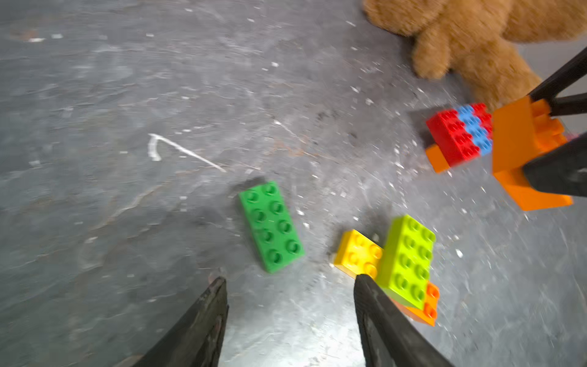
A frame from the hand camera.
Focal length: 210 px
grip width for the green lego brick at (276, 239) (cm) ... 3.3
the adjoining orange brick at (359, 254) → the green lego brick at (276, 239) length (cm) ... 7.5
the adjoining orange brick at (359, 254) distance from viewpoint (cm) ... 17.9
